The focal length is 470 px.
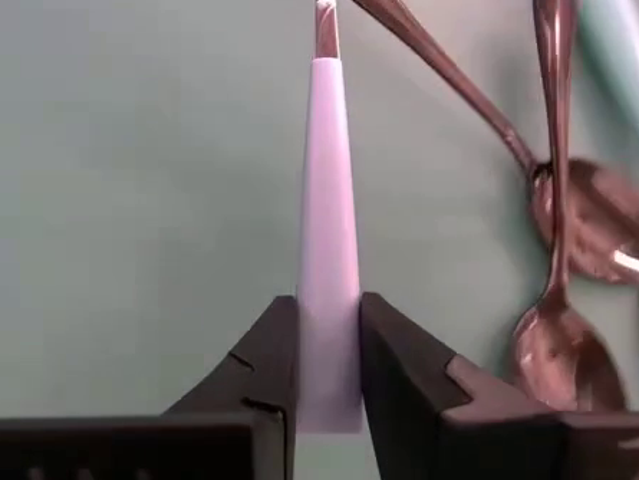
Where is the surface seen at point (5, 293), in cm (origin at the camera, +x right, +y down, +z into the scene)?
(-10.0, 1.7, 14.2)

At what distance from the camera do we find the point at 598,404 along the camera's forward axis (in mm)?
150

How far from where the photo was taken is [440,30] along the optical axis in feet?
0.607

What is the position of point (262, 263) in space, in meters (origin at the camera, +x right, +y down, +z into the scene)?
(-0.019, 0.008, 0.154)

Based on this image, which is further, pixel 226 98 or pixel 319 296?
pixel 226 98

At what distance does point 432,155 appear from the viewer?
17.0 cm

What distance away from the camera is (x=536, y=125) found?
17.8 cm

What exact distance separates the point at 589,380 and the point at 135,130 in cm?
17.2

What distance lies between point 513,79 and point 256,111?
9.9 cm

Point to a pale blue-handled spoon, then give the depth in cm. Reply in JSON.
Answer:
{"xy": [638, 84], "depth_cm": 17.2}

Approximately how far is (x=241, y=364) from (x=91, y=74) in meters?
0.142

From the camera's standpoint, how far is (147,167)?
0.519ft

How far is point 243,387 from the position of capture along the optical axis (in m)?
0.064

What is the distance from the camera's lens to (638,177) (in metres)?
0.176

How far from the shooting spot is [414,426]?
0.231 feet

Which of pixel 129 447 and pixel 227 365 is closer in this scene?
pixel 129 447

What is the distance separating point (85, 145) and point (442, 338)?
0.137m

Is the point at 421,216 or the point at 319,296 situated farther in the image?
the point at 421,216
